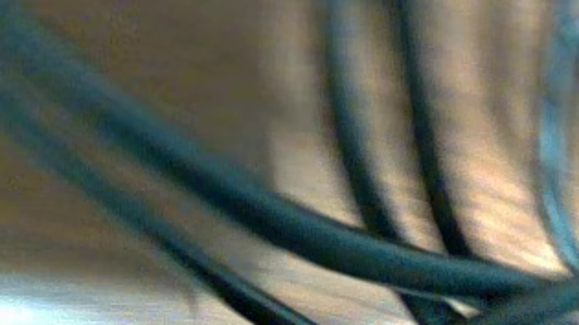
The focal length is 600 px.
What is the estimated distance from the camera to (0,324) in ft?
0.292

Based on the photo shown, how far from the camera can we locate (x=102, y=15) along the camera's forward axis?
0.266 ft

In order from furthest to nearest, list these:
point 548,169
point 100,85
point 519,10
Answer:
point 548,169 → point 519,10 → point 100,85

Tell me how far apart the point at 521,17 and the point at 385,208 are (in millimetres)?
54

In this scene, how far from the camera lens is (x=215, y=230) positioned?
4.23 inches

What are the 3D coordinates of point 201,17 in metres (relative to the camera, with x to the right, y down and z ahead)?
(-0.013, -0.022, 0.089)

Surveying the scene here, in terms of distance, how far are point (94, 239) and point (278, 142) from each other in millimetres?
35

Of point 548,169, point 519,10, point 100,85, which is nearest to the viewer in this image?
point 100,85

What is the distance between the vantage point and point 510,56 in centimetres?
14.0

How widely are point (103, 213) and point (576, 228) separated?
13.4 centimetres

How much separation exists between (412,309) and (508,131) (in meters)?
0.049

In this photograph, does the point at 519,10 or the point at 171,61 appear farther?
the point at 519,10

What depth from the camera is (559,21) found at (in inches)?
5.68

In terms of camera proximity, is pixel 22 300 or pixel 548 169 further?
pixel 548 169

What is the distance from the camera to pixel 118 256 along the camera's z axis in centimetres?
9.7

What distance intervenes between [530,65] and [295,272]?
2.98 inches

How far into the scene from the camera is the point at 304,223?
117 mm

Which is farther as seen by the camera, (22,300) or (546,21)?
(546,21)

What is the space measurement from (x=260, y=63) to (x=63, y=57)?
3.1cm

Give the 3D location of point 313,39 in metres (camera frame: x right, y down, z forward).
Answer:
(0.004, -0.021, 0.102)

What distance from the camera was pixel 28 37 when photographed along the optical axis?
7.7 cm

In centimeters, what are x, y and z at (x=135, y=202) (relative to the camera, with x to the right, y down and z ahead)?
(-2.5, 0.7, 9.6)

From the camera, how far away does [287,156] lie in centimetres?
10.8
